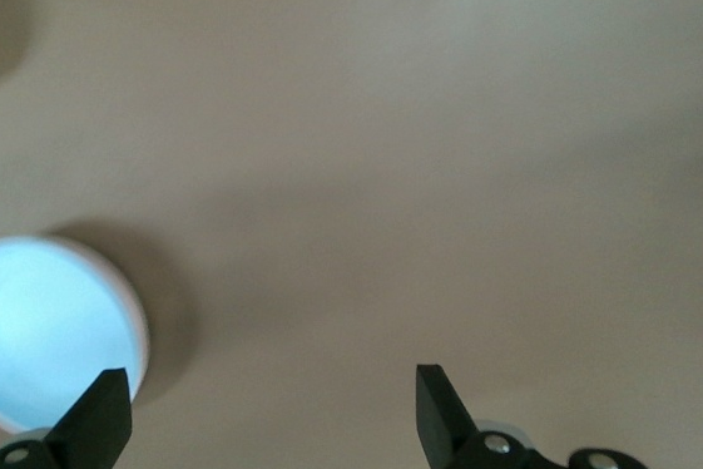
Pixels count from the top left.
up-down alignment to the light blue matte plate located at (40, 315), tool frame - down: 80 millimeters
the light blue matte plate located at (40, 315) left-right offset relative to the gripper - left: 232 millimeters
